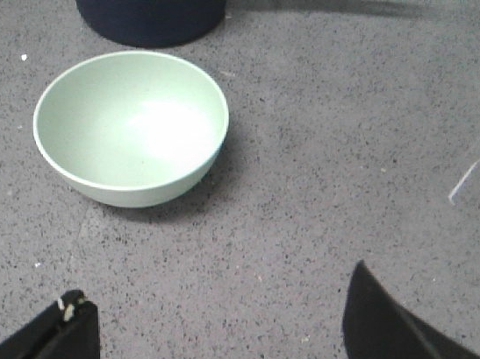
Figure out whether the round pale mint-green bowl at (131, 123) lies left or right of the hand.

Left

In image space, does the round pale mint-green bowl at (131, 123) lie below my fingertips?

No

